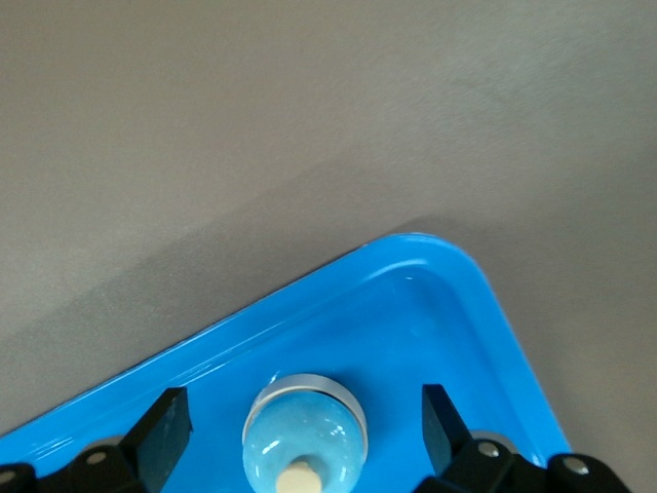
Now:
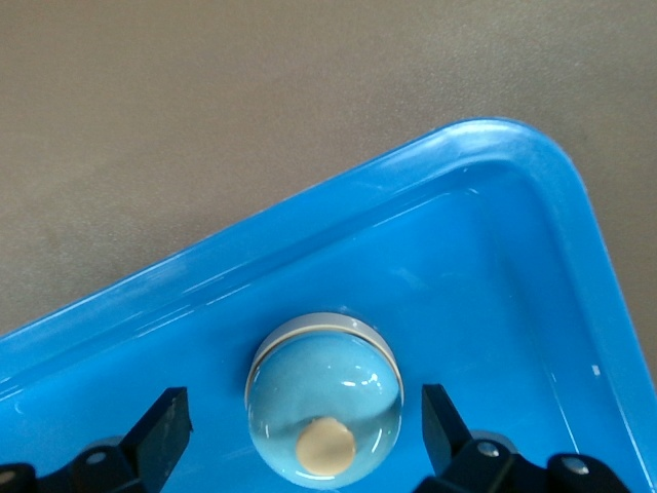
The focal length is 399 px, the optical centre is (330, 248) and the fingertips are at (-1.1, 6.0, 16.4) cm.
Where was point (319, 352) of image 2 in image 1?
[297, 409]
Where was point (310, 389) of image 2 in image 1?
[289, 439]
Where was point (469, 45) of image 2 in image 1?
[401, 162]
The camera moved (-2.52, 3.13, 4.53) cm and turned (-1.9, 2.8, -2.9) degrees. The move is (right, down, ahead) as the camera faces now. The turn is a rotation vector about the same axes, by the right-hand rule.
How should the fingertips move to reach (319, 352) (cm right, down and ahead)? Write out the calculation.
Same point in image 1: (297, 409)
Lens distortion: small
Without the rotation = (297, 409) rotated by (1.9, -2.8, 2.9) degrees = (270, 392)
Disparity in x = 270 - 319 = -49 px
Pixels from centre = 270 - 330 = -60 px
Depth = (focal length * move right - pixels from centre * move ahead) / disparity = (399 * (-2.52) - (-60) * 4.53) / (-49) = (-1005.48 - (-271.8)) / (-49) = -733.68 / (-49) = 15.0 cm
Right of the camera = (x - centre x) * depth / focal length = (319 - 330) * 15.0 / 399 = -0.4 cm
Down from the camera = (y - centre y) * depth / focal length = (352 - 248) * 15.0 / 399 = 3.9 cm
From the fingertips = (right, down, depth) - fingertips = (-0.4, 3.9, 15.0) - (-1.1, 6.0, 16.4) = (0.7, -2.1, -1.4) cm
Between the fingers? no
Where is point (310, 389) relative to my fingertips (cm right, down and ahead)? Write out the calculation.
Same point in image 1: (289, 439)
Lens distortion: small
Without the rotation = (289, 439) rotated by (1.9, -2.8, 2.9) degrees = (261, 421)
Disparity in x = 261 - 310 = -49 px
Pixels from centre = 261 - 330 = -69 px
Depth = (focal length * move right - pixels from centre * move ahead) / disparity = (399 * (-2.52) - (-69) * 4.53) / (-49) = (-1005.48 - (-312.57)) / (-49) = -692.91 / (-49) = 14.1 cm
Right of the camera = (x - centre x) * depth / focal length = (310 - 330) * 14.1 / 399 = -0.7 cm
Down from the camera = (y - centre y) * depth / focal length = (389 - 248) * 14.1 / 399 = 5.0 cm
From the fingertips = (right, down, depth) - fingertips = (-0.7, 5.0, 14.1) - (-1.1, 6.0, 16.4) = (0.4, -1.0, -2.3) cm
Between the fingers? maybe
